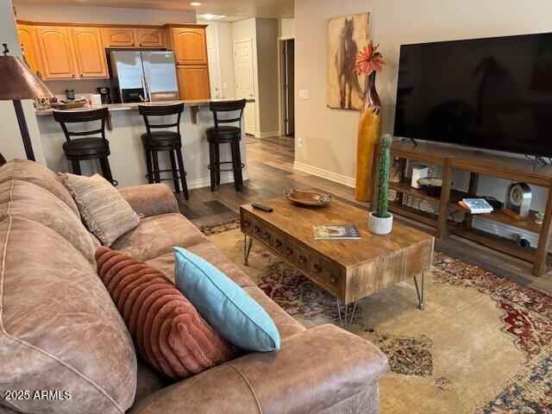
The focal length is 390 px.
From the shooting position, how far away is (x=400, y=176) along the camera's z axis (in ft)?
12.7

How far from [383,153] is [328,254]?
59cm

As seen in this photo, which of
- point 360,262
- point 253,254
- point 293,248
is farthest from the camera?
point 253,254

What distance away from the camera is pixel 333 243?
2.10 m

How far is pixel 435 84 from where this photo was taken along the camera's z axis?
339 centimetres

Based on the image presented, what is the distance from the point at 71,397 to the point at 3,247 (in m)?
0.48

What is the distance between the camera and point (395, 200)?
4137 mm

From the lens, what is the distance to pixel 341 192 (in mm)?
4664

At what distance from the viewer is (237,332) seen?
3.43ft

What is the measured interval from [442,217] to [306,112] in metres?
2.80

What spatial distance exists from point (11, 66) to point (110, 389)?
214 centimetres

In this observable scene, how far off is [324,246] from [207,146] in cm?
321

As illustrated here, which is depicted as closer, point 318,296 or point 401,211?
point 318,296

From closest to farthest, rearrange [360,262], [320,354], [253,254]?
[320,354] → [360,262] → [253,254]

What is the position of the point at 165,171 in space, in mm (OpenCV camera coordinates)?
(-1262, -408, 4398)

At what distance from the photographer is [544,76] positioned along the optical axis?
2650mm

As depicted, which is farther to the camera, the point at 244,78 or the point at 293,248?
the point at 244,78

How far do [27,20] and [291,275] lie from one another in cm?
622

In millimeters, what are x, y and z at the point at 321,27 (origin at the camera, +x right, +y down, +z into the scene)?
(572, -2272, 4879)

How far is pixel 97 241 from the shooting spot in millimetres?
2025

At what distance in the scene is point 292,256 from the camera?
2273mm

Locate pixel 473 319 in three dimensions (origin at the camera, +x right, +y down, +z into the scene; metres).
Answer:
(1.13, 0.65, 2.22)

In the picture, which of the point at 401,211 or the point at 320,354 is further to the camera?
the point at 401,211
